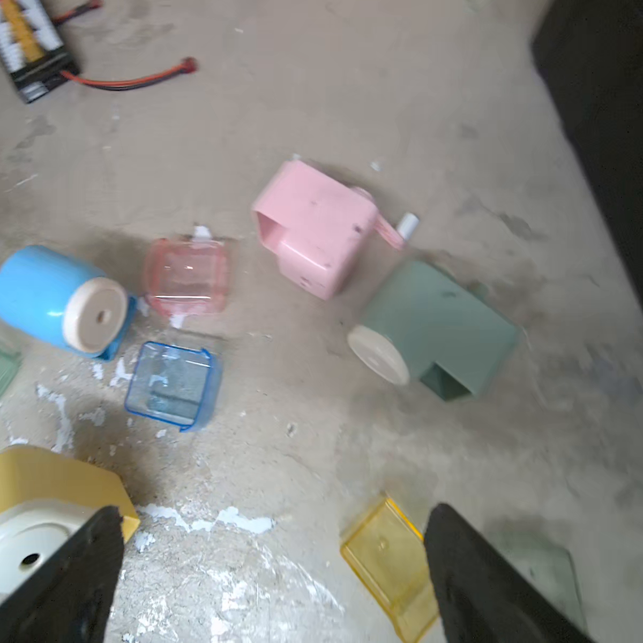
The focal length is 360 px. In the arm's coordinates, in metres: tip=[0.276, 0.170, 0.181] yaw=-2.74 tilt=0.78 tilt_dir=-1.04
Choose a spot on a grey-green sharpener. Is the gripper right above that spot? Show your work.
Grey-green sharpener: at (439, 328)
Spot straight below the gripper: (301, 474)
Gap right in the image ~ 0.087 m
Gap up in the image ~ 0.082 m
Image right, in the arm's axes = (cos(yaw), sin(yaw)) = (cos(-2.74), sin(-2.74)) = (-0.920, -0.391)
Image up, in the arm's axes = (-sin(yaw), cos(yaw)) = (0.391, -0.920)
Move = gap right * image right + gap up * image up = 0.087 * (-0.920, -0.391) + 0.082 * (0.391, -0.920) = (-0.048, -0.109) m
New position = tip + move = (0.276, 0.170) + (-0.048, -0.109) = (0.228, 0.061) m
Length of the move = sqrt((-0.048)**2 + (-0.109)**2) = 0.119 m
Lined up (within 0.02 m)? 0.119 >= 0.02, so no
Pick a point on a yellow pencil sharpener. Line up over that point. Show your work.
Yellow pencil sharpener: at (38, 512)
Spot straight below the gripper: (301, 474)
Gap right in the image ~ -0.131 m
Gap up in the image ~ -0.014 m
Image right, in the arm's axes = (cos(yaw), sin(yaw)) = (cos(-2.74), sin(-2.74)) = (-0.920, -0.391)
Image up, in the arm's axes = (-sin(yaw), cos(yaw)) = (0.391, -0.920)
Move = gap right * image right + gap up * image up = -0.131 * (-0.920, -0.391) + (-0.014) * (0.391, -0.920) = (0.115, 0.064) m
New position = tip + move = (0.276, 0.170) + (0.115, 0.064) = (0.391, 0.234) m
Length of the move = sqrt(0.115**2 + 0.064**2) = 0.132 m
Lined up before the move (within 0.02 m)? 0.132 >= 0.02, so no
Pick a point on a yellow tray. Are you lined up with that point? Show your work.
Yellow tray: at (382, 556)
Spot straight below the gripper: (301, 474)
Gap right in the image ~ 0.054 m
Gap up in the image ~ -0.047 m
Image right, in the arm's axes = (cos(yaw), sin(yaw)) = (cos(-2.74), sin(-2.74)) = (-0.920, -0.391)
Image up, in the arm's axes = (-sin(yaw), cos(yaw)) = (0.391, -0.920)
Move = gap right * image right + gap up * image up = 0.054 * (-0.920, -0.391) + (-0.047) * (0.391, -0.920) = (-0.068, 0.022) m
New position = tip + move = (0.276, 0.170) + (-0.068, 0.022) = (0.208, 0.192) m
Length of the move = sqrt((-0.068)**2 + 0.022**2) = 0.071 m
Lined up (within 0.02 m)? 0.071 >= 0.02, so no
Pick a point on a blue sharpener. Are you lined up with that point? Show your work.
Blue sharpener: at (54, 300)
Spot straight below the gripper: (301, 474)
Gap right in the image ~ -0.147 m
Gap up in the image ~ 0.096 m
Image right, in the arm's axes = (cos(yaw), sin(yaw)) = (cos(-2.74), sin(-2.74)) = (-0.920, -0.391)
Image up, in the arm's axes = (-sin(yaw), cos(yaw)) = (0.391, -0.920)
Move = gap right * image right + gap up * image up = -0.147 * (-0.920, -0.391) + 0.096 * (0.391, -0.920) = (0.173, -0.031) m
New position = tip + move = (0.276, 0.170) + (0.173, -0.031) = (0.449, 0.139) m
Length of the move = sqrt(0.173**2 + (-0.031)**2) = 0.176 m
Lined up (within 0.02 m)? 0.176 >= 0.02, so no
